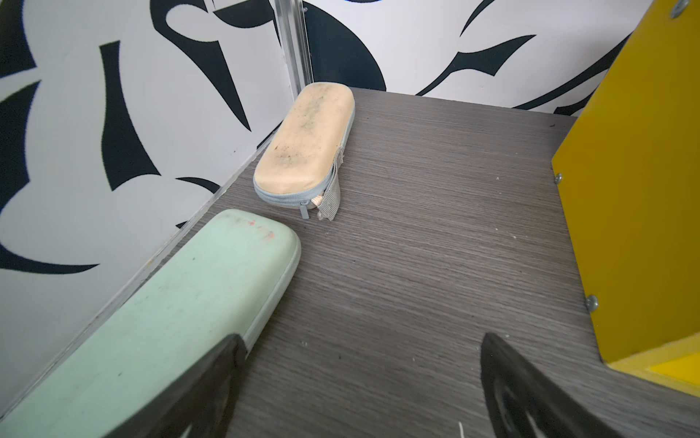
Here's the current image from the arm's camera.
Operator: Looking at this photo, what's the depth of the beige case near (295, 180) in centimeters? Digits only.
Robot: 20.8
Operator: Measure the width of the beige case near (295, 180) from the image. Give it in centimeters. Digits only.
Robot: 7.1
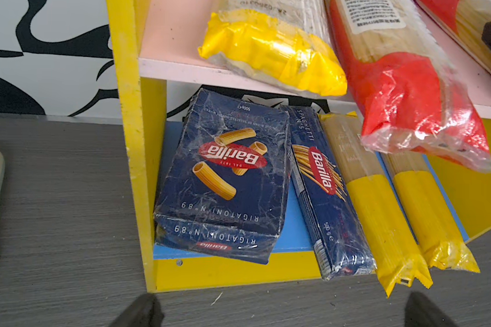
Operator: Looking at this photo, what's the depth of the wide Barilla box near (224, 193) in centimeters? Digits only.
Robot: 35.7
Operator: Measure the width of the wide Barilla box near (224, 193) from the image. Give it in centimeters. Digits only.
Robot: 14.3
